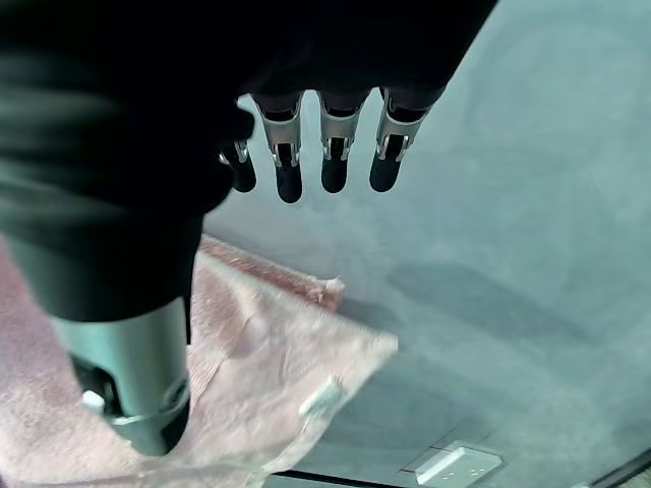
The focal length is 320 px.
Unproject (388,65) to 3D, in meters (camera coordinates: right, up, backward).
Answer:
(0.020, 0.050, -0.083)

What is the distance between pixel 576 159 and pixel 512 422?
1.135 feet

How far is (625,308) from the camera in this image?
323mm

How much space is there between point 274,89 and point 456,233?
0.730 ft

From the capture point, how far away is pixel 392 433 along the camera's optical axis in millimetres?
422

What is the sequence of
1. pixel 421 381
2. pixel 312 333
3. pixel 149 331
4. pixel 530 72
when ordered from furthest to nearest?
1. pixel 421 381
2. pixel 312 333
3. pixel 530 72
4. pixel 149 331

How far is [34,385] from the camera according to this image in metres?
0.238

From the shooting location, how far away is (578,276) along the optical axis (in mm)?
298

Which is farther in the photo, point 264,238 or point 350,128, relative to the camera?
point 264,238

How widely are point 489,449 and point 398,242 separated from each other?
1.253ft

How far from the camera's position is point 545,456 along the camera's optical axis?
18.56 inches

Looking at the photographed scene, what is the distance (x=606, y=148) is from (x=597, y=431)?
42.3cm

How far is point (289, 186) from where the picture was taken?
187mm

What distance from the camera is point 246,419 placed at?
0.936ft

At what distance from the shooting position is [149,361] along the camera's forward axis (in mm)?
63

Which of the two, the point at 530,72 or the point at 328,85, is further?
the point at 530,72

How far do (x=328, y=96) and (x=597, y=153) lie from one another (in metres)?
0.239

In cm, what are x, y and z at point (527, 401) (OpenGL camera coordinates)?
(26.7, -17.4, -39.6)

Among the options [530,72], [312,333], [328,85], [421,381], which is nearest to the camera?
[328,85]

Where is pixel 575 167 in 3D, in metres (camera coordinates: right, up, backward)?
(0.199, 0.069, -0.241)

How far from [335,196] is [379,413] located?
0.288 m

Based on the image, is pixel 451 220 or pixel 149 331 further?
pixel 451 220

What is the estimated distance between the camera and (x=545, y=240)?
0.276 meters
